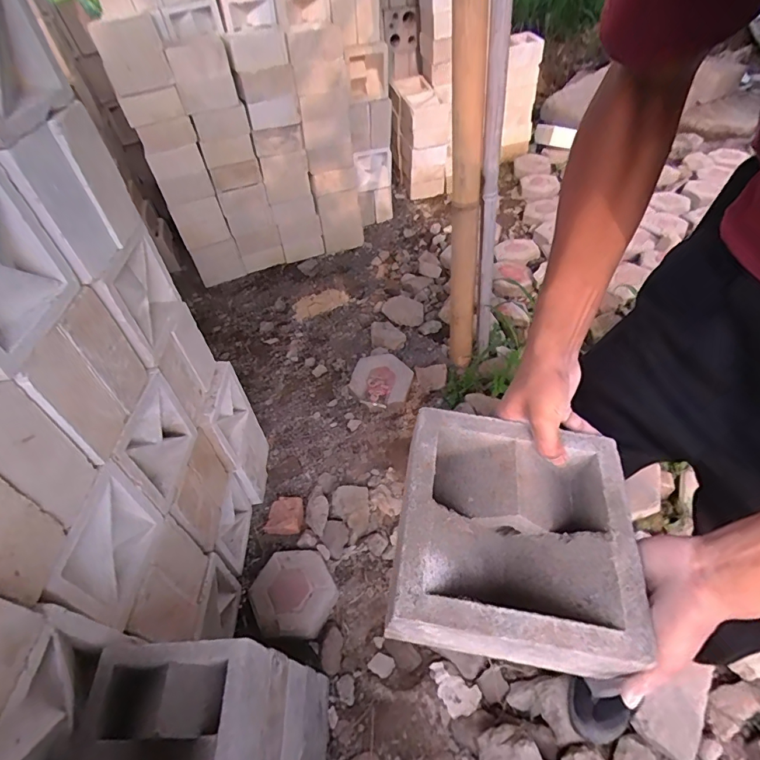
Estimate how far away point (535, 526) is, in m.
0.367
